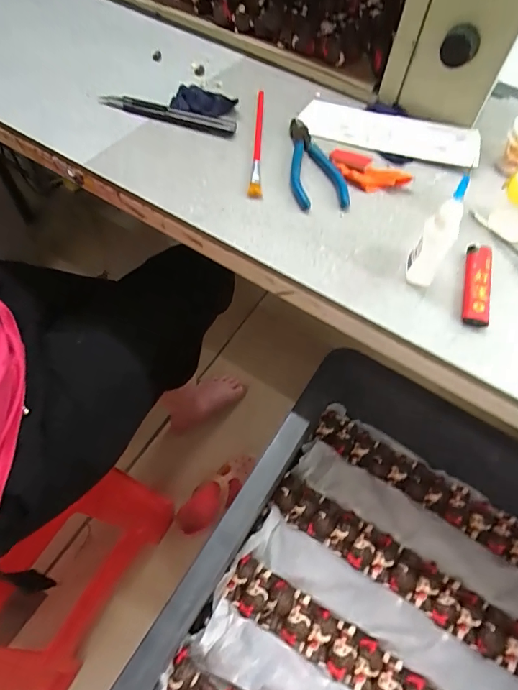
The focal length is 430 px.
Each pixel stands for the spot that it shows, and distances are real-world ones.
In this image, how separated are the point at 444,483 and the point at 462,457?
4.6 cm

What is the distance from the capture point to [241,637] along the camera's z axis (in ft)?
1.27

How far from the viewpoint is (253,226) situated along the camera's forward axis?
1.189ft

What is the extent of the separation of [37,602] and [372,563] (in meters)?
0.74

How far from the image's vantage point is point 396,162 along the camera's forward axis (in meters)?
0.42

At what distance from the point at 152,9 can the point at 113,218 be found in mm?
767

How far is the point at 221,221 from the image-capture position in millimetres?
362

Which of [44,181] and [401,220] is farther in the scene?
[44,181]

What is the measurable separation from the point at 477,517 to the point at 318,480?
0.17m

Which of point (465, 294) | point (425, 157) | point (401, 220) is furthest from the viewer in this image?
point (425, 157)

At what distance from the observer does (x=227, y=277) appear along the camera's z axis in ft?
2.00

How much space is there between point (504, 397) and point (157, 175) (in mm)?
334

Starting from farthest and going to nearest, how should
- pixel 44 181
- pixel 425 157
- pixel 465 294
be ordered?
pixel 44 181, pixel 425 157, pixel 465 294

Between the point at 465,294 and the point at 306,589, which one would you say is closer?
the point at 465,294

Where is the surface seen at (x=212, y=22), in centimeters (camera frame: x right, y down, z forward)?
(-5.4, -37.2, 50.0)

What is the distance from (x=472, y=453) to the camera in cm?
43.1

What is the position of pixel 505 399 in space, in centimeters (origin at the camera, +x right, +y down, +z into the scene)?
(17.2, 3.8, 30.3)

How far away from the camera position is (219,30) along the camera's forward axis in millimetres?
498

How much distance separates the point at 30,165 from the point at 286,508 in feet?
3.98

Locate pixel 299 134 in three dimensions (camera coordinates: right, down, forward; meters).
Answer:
(0.039, -0.205, 0.420)

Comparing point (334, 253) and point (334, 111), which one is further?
point (334, 111)

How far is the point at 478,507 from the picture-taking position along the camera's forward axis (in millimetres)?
469

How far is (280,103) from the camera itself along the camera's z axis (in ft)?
1.49
